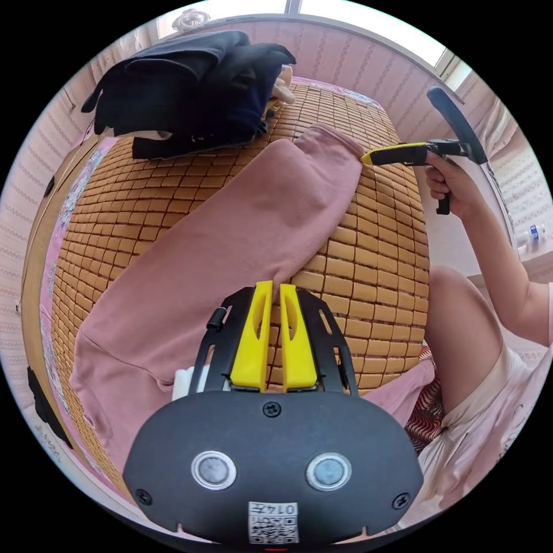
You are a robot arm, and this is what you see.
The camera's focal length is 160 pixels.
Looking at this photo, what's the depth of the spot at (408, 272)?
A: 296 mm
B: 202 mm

B

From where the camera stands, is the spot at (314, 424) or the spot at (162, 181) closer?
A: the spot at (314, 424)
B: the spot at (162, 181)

A

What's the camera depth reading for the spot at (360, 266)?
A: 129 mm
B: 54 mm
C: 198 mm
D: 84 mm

C

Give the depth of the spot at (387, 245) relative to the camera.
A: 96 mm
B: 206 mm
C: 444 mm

B

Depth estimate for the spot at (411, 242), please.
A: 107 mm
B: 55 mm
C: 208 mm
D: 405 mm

C

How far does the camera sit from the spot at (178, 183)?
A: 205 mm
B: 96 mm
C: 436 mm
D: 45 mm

A

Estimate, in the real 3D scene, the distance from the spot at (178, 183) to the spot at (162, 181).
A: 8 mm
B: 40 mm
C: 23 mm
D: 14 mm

B

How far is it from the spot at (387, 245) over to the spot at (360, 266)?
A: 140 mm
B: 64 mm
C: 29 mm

B

